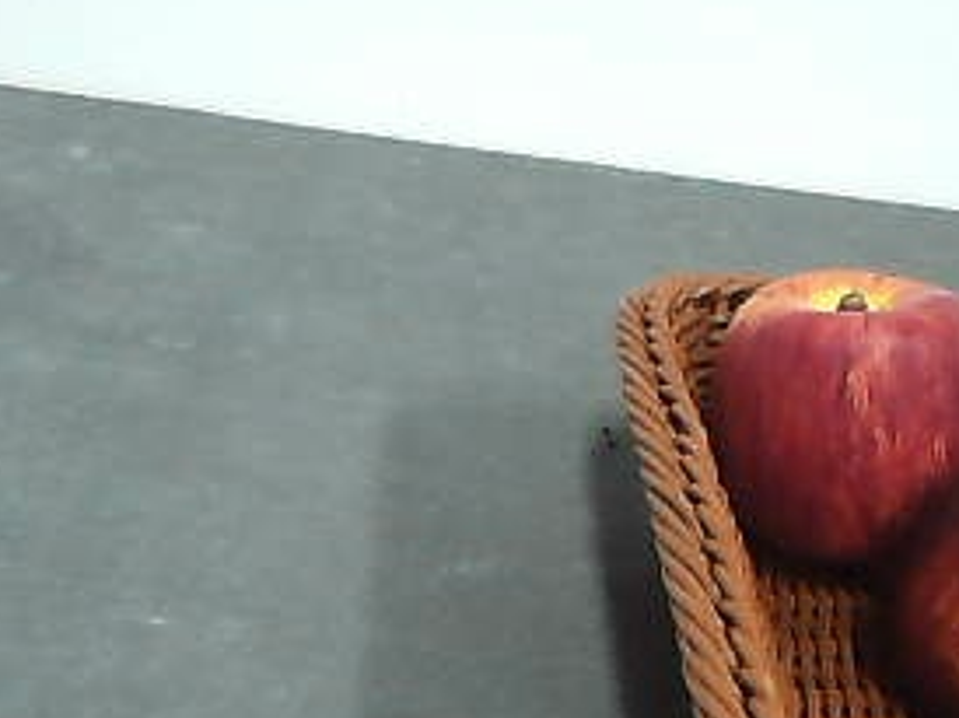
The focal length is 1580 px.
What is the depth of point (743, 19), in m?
0.688
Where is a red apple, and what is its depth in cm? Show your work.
Position in the image: (852, 390)
Opposite edges: (825, 558), (873, 275)
Apparent span = √((873 − 825)² + (558 − 275)²) = 287 px
Real span ≈ 7.1 cm
Depth = focal length × real span / apparent span = 1580 × 7.1 / 287 = 39.1 cm
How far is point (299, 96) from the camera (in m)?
0.705
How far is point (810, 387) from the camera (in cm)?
37.2
